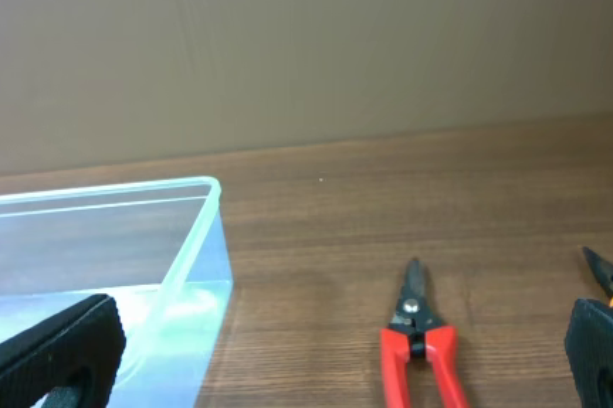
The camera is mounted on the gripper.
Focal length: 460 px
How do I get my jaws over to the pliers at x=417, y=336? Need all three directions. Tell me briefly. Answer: That's 46 mm right, 167 mm down and 155 mm forward.
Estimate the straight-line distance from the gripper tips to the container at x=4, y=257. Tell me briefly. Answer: Distance is 397 mm.
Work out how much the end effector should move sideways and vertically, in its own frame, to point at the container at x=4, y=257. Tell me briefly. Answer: It's 280 mm left and 162 mm down.
